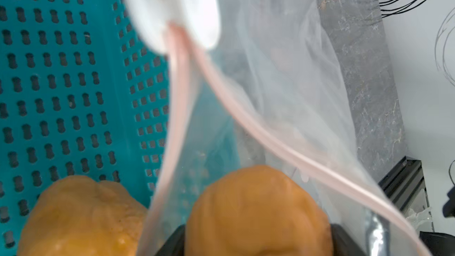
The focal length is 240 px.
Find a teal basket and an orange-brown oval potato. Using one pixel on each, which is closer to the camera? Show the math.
Teal basket: pixel (46, 101), depth: about 16.7 cm
Orange-brown oval potato: pixel (258, 236), depth: about 7.4 cm
Compare the depths: 7.4 < 16.7
Closer: orange-brown oval potato
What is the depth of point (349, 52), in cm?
46.1
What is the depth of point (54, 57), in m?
0.17
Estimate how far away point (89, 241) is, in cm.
13.0
